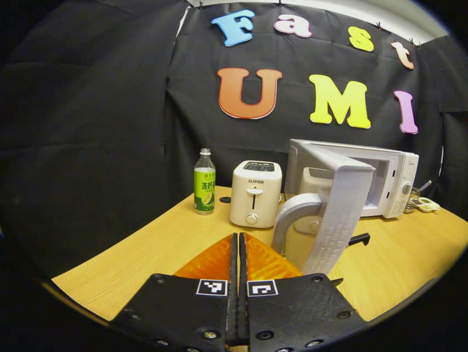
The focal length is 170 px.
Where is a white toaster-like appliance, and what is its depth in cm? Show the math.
Location: (256, 186)
Edge pixels: (232, 191), (280, 196)
Span in pixels = √((280 - 232)² + (196 - 191)²) = 48 px
Actual span ≈ 11.4 cm
Depth = focal length × actual span / span in pixels = 170 × 11.4 / 48 = 40.4 cm
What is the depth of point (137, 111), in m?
0.658
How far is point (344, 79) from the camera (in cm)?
73.5
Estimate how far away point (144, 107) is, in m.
0.692
